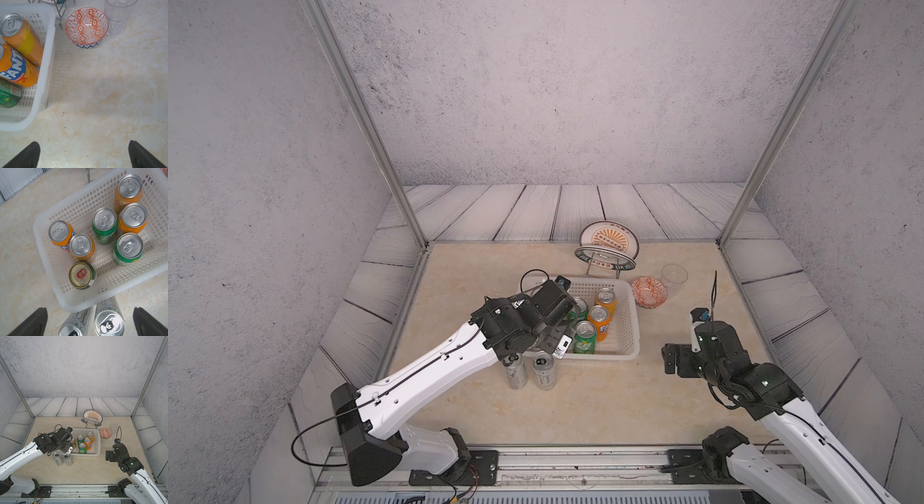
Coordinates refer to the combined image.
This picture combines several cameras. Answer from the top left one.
What two moves in the plane at right angles to the fingers would put the TCP in line with the patterned bowl @ column 86, row 27 in mm? Answer: right by 3, up by 115
Along the approach axis, how far is the patterned bowl @ column 86, row 27 ahead of the jaws in mm? Leave out the unit. Answer: 284
